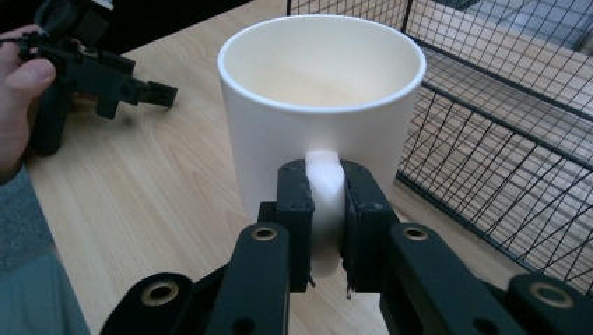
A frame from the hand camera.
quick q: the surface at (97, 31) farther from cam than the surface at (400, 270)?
Yes.
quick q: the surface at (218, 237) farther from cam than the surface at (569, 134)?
No.
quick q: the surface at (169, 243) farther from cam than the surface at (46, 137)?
No.
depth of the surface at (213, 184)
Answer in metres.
0.287 meters.
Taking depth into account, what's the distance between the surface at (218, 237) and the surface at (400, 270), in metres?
0.213 meters.
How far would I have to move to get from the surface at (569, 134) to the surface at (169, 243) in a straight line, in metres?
0.394 meters.
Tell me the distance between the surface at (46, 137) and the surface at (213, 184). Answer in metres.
0.182 meters.
